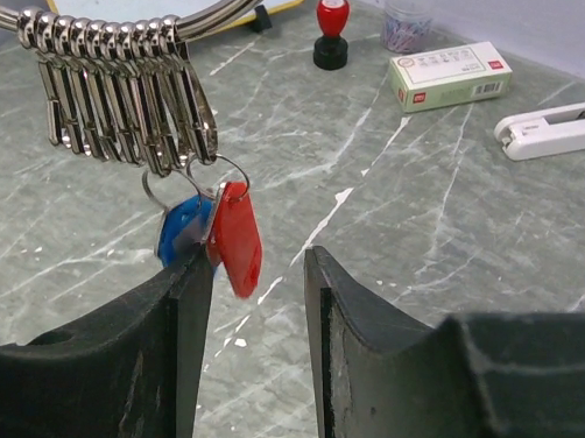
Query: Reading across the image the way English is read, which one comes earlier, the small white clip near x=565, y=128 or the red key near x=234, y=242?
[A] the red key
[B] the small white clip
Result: A
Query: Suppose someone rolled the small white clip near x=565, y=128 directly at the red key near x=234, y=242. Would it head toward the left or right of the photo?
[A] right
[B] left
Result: B
